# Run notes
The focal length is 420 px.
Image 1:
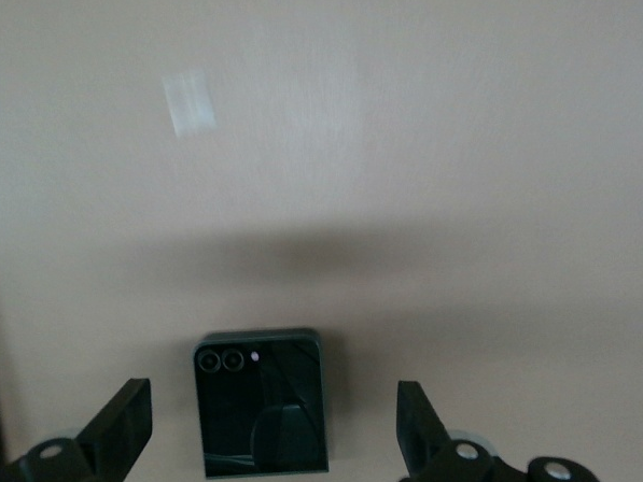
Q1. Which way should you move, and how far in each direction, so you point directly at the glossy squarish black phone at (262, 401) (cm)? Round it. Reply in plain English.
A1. The move is 1 centimetre left and 3 centimetres down.

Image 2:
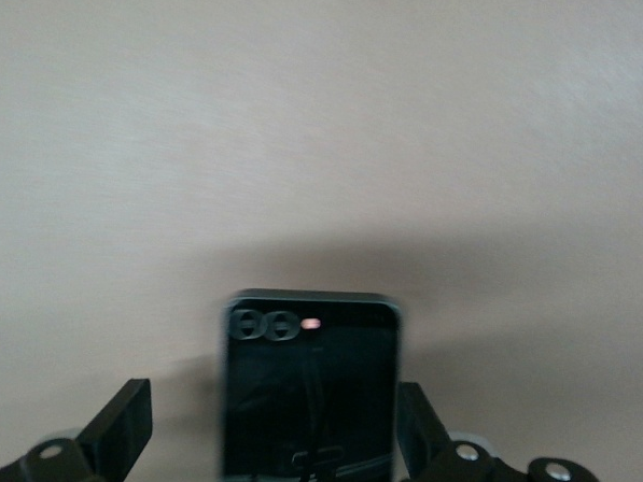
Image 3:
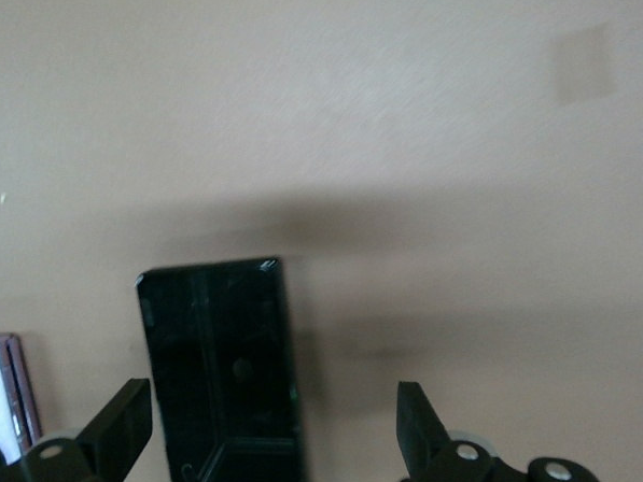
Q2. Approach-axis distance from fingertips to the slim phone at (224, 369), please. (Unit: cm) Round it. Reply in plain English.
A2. Looks like 4 centimetres.

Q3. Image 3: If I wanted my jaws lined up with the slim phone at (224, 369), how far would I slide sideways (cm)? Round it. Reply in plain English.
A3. Maybe 3 centimetres left.

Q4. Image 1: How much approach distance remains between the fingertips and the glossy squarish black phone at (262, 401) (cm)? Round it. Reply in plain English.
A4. 6 centimetres.

